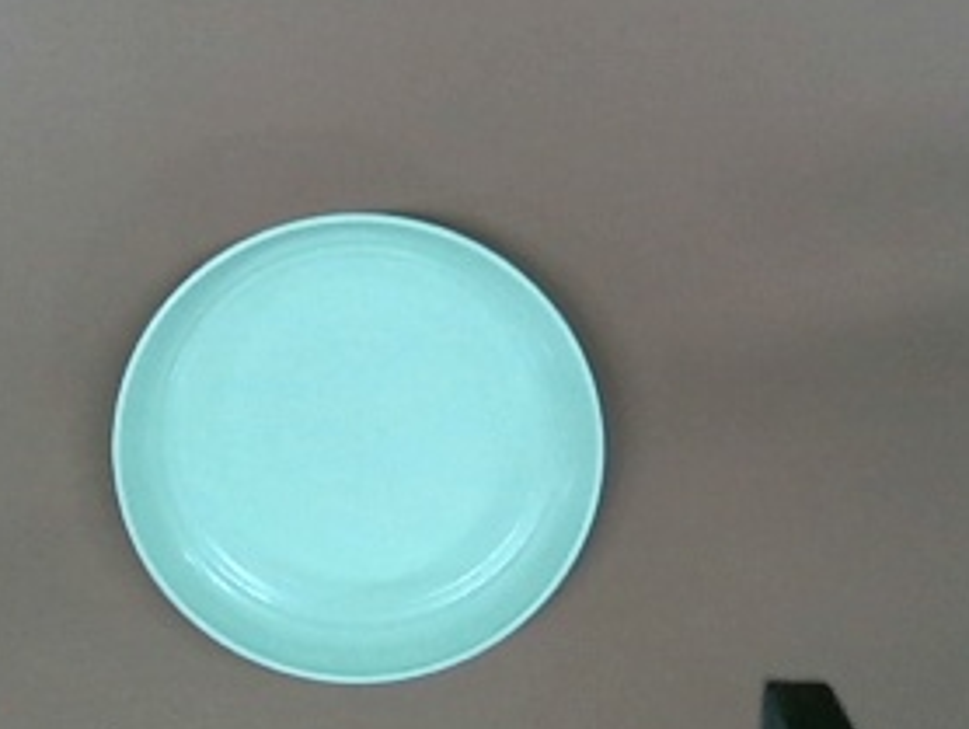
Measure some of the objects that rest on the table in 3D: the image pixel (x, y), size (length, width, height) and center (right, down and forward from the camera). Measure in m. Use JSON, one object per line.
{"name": "turquoise plate", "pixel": [350, 448], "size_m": [0.194, 0.192, 0.019], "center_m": [-0.052, 0.035, 0.567]}

